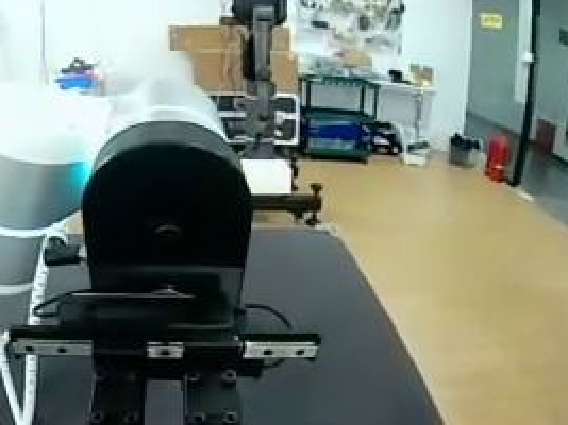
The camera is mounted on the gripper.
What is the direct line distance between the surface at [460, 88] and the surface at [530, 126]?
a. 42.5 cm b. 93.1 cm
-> b
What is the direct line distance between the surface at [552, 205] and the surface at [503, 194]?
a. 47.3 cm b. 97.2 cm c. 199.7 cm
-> a
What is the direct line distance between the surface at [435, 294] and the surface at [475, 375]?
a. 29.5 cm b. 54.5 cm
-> b
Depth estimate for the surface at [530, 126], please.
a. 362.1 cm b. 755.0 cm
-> a
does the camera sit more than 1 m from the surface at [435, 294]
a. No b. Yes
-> b
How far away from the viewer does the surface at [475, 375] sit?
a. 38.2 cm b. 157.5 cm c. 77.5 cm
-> b
